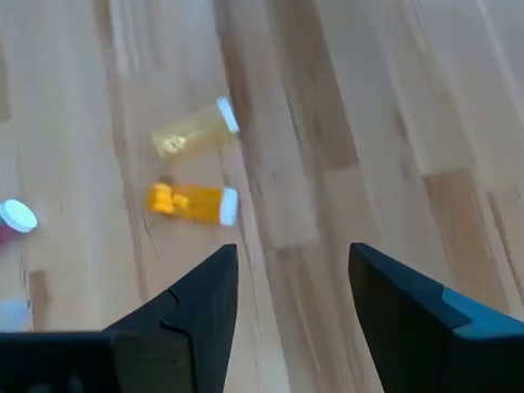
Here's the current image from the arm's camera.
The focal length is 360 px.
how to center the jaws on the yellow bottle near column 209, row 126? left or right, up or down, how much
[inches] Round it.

left by 2, up by 0

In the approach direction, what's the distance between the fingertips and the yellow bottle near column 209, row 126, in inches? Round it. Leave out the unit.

8

